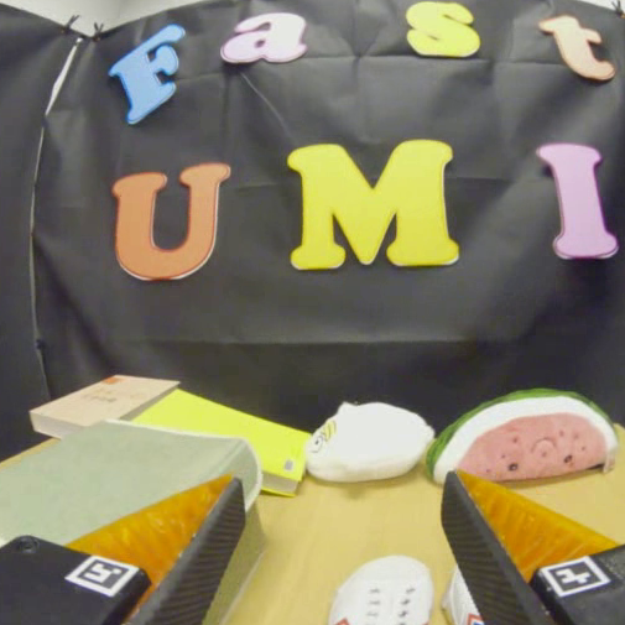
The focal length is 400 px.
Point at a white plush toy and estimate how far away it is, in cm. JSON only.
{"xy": [368, 442], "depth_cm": 52.6}
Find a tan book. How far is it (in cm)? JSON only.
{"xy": [103, 402], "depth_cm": 52.9}
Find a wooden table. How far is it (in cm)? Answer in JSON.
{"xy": [338, 530], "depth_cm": 42.5}
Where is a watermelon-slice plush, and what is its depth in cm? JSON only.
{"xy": [527, 436], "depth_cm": 48.6}
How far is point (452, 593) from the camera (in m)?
0.263
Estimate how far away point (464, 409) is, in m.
0.819
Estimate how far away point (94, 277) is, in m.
0.849
